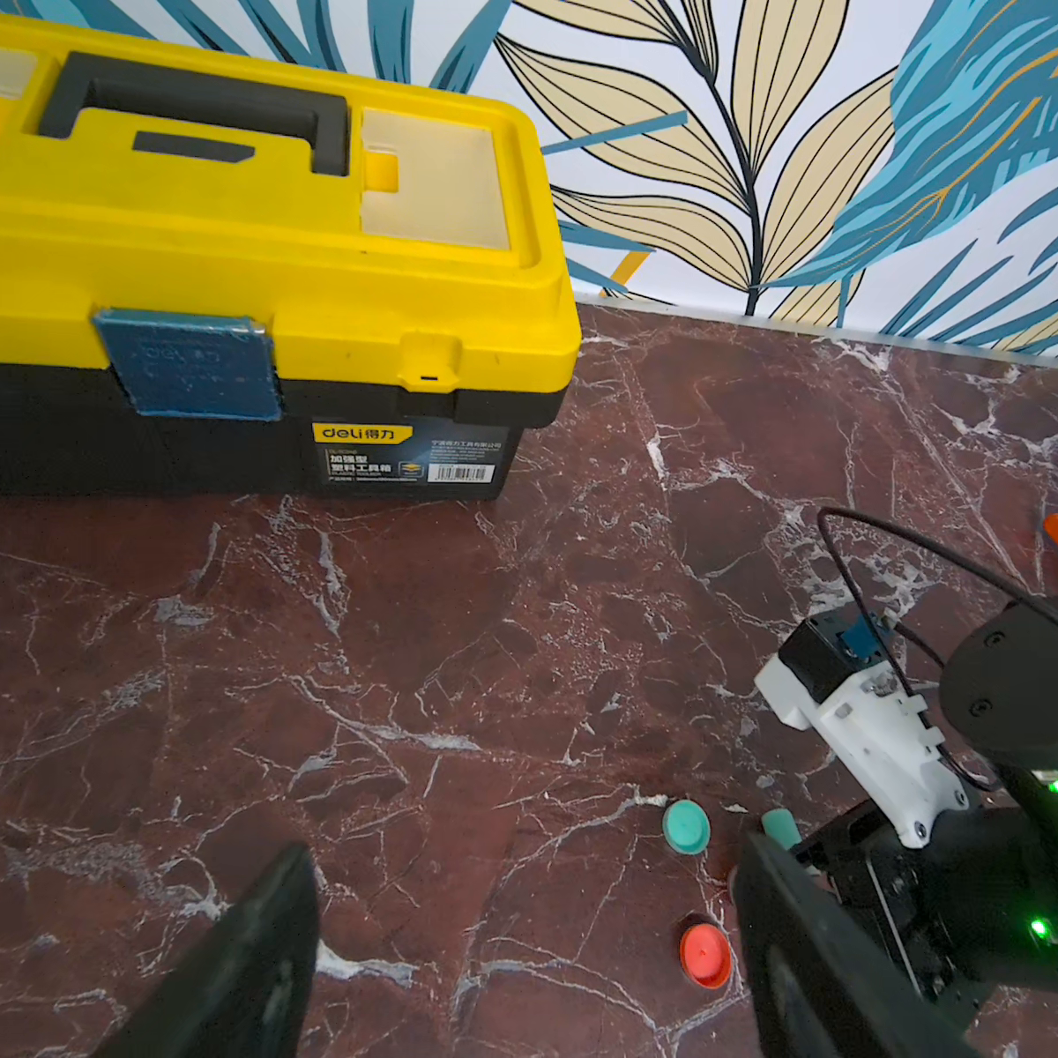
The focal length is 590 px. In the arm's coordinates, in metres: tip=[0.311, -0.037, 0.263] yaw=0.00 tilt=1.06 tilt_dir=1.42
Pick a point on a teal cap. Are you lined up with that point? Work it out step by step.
Teal cap: pixel (685, 824)
Going straight down, the gripper lands at: (404, 911)
Gap right in the image ≈ 0.157 m
Gap up in the image ≈ 0.041 m
Image right, in the arm's axes = (cos(yaw), sin(yaw)) = (cos(0.00), sin(0.00)) = (1.000, 0.000)
Image up, in the arm's axes = (-sin(yaw), cos(yaw)) = (0.000, 1.000)
Move = gap right · image right + gap up · image up = 0.157 · (1.000, 0.000) + 0.041 · (0.000, 1.000) = (0.157, 0.041) m
Target = tip + move = (0.311, -0.037) + (0.157, 0.041) = (0.468, 0.004) m
Length of the move = √(0.157² + 0.041²) = 0.162 m
Lined up (within 0.02 m)? 0.162 ≥ 0.02, so no
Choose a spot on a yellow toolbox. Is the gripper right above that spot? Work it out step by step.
Yellow toolbox: pixel (121, 262)
Going straight down, the gripper lands at: (404, 911)
Gap right in the image ≈ -0.147 m
Gap up in the image ≈ 0.201 m
Image right, in the arm's axes = (cos(yaw), sin(yaw)) = (cos(0.00), sin(0.00)) = (1.000, 0.000)
Image up, in the arm's axes = (-sin(yaw), cos(yaw)) = (0.000, 1.000)
Move = gap right · image right + gap up · image up = -0.147 · (1.000, 0.000) + 0.201 · (0.000, 1.000) = (-0.147, 0.201) m
Target = tip + move = (0.311, -0.037) + (-0.147, 0.201) = (0.164, 0.164) m
Length of the move = √((-0.147)² + 0.201²) = 0.249 m
Lined up (within 0.02 m)? 0.249 ≥ 0.02, so no
